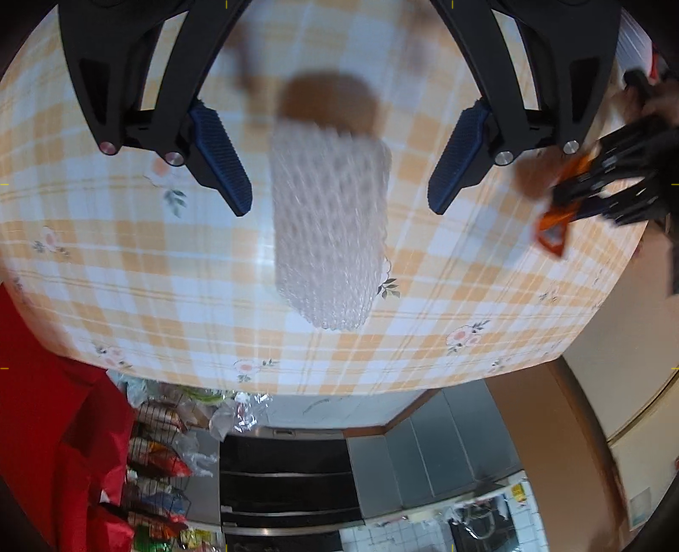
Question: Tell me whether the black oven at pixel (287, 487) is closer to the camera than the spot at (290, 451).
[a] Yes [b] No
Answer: [a]

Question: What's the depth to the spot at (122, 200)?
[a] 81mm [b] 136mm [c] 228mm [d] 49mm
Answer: [b]

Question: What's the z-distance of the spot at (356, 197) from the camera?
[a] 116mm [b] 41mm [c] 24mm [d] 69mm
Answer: [a]

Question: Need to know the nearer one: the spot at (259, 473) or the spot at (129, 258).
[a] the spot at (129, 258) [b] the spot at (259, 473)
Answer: [a]

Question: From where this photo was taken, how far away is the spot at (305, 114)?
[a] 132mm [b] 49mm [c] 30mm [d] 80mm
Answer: [a]

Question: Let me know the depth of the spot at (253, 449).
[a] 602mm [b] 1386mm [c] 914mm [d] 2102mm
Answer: [b]

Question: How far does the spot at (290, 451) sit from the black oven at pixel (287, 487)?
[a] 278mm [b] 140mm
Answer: [a]

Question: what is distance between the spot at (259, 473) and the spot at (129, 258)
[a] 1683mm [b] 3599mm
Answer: [a]

